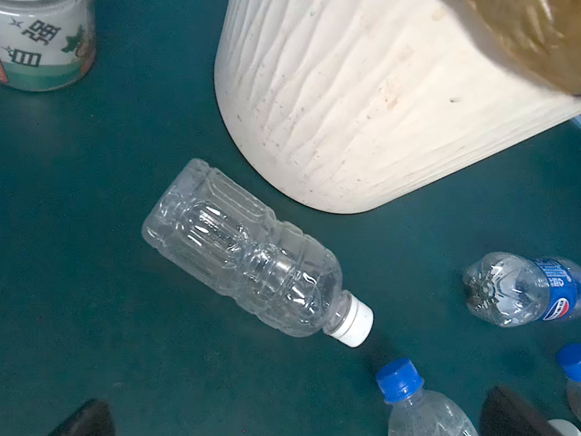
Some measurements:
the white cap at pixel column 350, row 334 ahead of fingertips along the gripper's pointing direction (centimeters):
12
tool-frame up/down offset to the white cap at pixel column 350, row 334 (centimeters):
down 10
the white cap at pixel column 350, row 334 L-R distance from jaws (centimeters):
right 4
